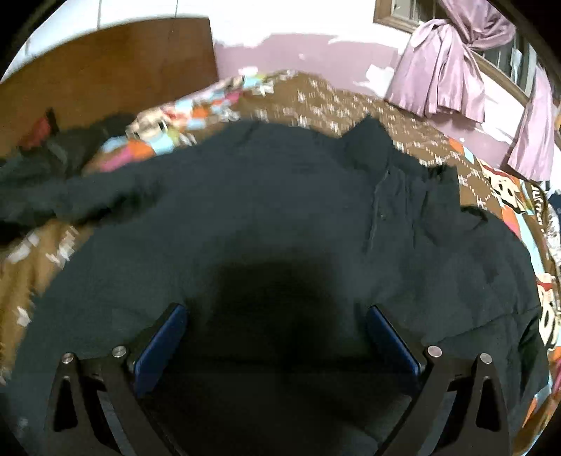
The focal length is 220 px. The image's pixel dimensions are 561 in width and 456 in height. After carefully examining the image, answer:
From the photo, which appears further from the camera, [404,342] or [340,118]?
[340,118]

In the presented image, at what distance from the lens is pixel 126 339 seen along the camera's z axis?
0.09 meters

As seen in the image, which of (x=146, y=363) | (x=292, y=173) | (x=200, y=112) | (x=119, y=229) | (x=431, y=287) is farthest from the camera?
(x=200, y=112)

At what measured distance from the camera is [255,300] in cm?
13.5

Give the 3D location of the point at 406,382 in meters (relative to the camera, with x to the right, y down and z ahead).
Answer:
(0.051, 0.055, 0.061)

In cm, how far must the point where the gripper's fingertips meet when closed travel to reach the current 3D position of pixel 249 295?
2.1

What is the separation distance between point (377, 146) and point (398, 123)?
0.54 m

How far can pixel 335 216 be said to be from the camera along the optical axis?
7.87 inches

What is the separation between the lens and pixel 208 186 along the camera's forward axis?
183 mm

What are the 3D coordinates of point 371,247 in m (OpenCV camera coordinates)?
(0.090, 0.003, 0.190)

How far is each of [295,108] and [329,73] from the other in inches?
26.25

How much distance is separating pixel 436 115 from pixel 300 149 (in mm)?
988

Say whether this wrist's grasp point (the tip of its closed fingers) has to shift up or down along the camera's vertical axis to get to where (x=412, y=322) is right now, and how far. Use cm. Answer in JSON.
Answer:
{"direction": "down", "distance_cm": 2.6}

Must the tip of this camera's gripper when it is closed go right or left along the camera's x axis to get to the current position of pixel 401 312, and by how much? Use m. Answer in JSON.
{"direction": "right", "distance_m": 0.099}

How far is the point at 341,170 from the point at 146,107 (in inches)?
36.29

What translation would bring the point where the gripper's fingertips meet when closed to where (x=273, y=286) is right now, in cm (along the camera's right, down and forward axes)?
(-0.3, -0.8, 1.4)

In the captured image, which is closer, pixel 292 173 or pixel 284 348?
pixel 284 348

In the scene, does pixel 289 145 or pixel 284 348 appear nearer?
pixel 284 348

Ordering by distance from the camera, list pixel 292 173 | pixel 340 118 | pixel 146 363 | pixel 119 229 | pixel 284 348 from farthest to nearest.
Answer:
1. pixel 340 118
2. pixel 292 173
3. pixel 119 229
4. pixel 284 348
5. pixel 146 363

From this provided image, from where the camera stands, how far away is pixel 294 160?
229 mm

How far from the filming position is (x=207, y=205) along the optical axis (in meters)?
0.17

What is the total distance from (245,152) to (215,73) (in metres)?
1.19

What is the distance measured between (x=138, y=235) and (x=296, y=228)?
12.8cm

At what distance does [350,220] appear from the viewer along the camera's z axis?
0.20 m

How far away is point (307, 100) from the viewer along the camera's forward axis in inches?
22.91

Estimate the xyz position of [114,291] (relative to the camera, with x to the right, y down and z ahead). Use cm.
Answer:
(-10.8, 3.1, 11.1)

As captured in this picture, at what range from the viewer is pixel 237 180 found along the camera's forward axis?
19.4 cm
